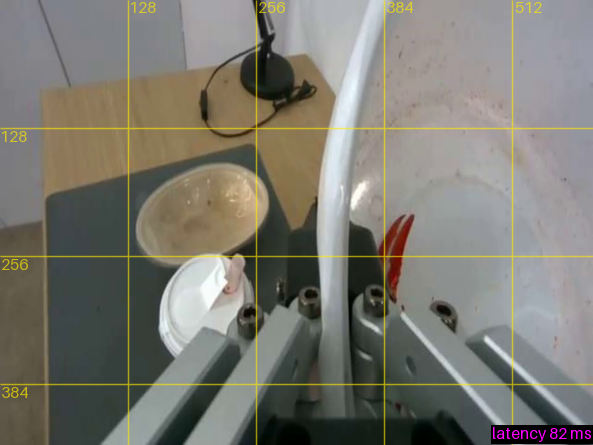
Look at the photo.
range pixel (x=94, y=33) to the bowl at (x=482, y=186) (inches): 48.4
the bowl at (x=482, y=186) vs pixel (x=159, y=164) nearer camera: bowl at (x=482, y=186)
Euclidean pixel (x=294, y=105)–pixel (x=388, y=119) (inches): 25.9
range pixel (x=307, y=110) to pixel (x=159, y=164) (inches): 15.1
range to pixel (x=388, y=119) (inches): 6.6
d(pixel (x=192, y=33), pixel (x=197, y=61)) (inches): 3.3
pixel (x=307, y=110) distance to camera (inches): 31.3
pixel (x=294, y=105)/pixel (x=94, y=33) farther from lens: pixel (x=94, y=33)
